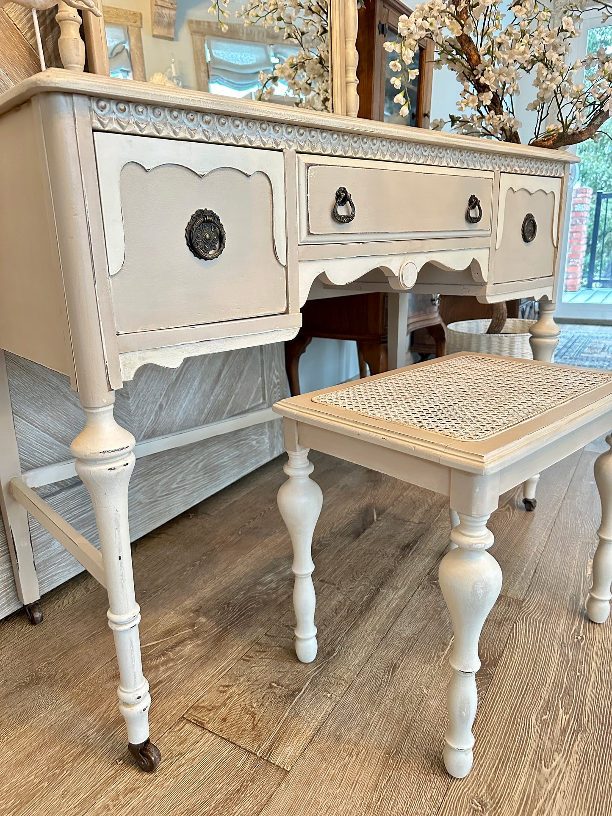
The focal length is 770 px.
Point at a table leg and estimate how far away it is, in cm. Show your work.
Pixel: (113, 530)
Opposite edges: (97, 410), (143, 769)
Size in pixels = √((143 − 97)² + (769 − 410)²) = 362 px
True size ≈ 47.9 cm
Distance = focal length × true size / size in pixels = 770 × 47.9 / 362 = 101.9 cm
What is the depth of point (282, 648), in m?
1.291
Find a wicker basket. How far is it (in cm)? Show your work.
Pixel: (489, 342)
Opposite edges: (446, 336), (528, 338)
Size in pixels = √((528 − 446)² + (338 − 336)²) = 82 px
True size ≈ 25.5 cm
Distance = focal length × true size / size in pixels = 770 × 25.5 / 82 = 239.5 cm
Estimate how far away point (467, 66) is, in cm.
165.4
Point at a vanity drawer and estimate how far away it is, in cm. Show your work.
Pixel: (165, 218)
Opposite edges: (108, 133), (261, 314)
Size in pixels = √((261 − 108)² + (314 − 133)²) = 237 px
True size ≈ 30.6 cm
Distance = focal length × true size / size in pixels = 770 × 30.6 / 237 = 99.4 cm
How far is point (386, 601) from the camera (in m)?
1.408
